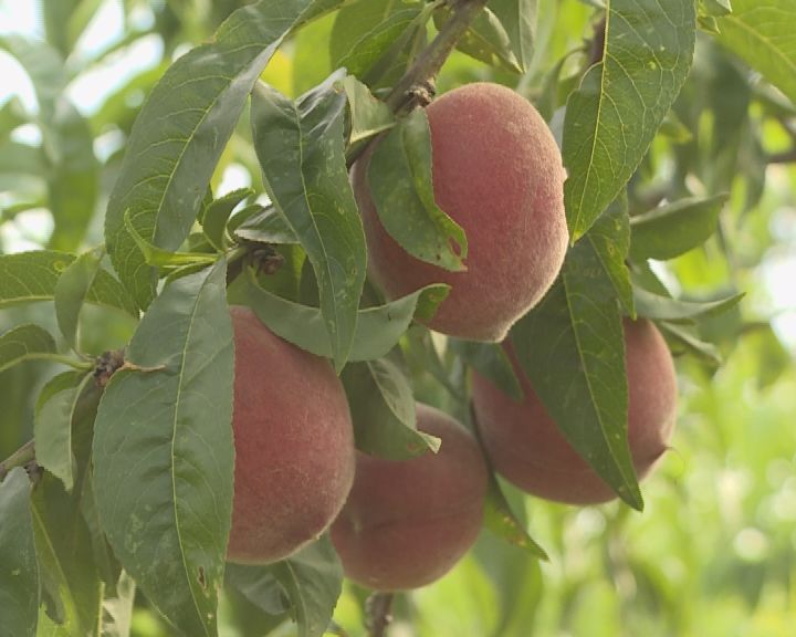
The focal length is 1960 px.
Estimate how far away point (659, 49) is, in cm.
53.5
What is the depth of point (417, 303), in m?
0.55
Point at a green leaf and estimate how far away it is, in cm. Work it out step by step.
Position in the image: (315, 197)
Edge pixels: (280, 93), (342, 367)
Apparent size = √((342 − 280)² + (367 − 93)²) = 281 px
Actual size ≈ 7.5 cm
Distance = focal length × actual size ÷ apparent size = 1960 × 7.5 ÷ 281 = 52.3 cm
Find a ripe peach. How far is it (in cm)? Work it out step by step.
Position in the image: (489, 209)
Edge pixels: (464, 337), (500, 85)
Apparent size = √((500 − 464)² + (337 − 85)²) = 255 px
Actual size ≈ 7.4 cm
Distance = focal length × actual size ÷ apparent size = 1960 × 7.4 ÷ 255 = 56.9 cm
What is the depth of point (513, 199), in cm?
56.4
